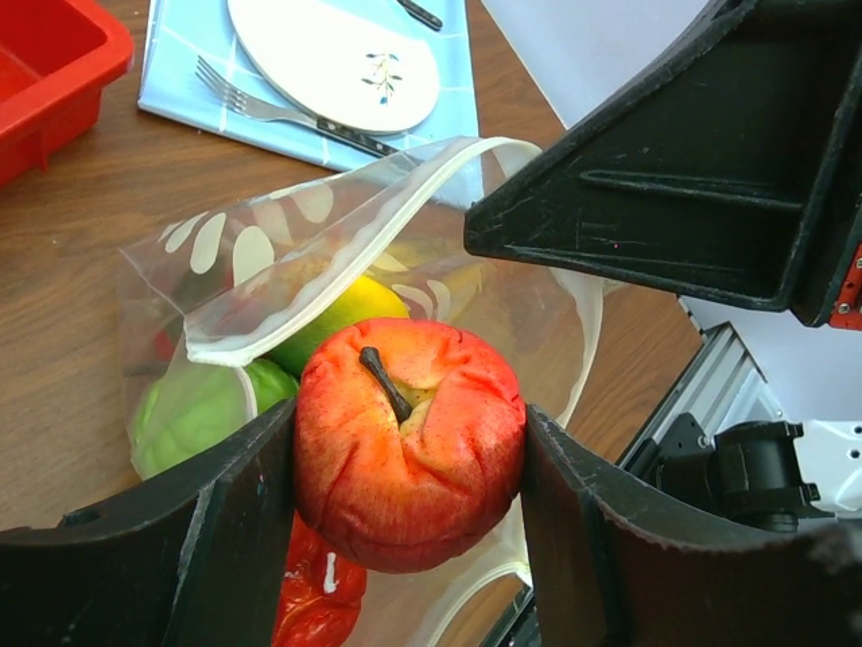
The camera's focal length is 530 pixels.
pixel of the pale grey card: Not in this picture.
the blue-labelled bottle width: Not in view.
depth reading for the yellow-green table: No yellow-green table in this image.
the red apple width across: 54 mm.
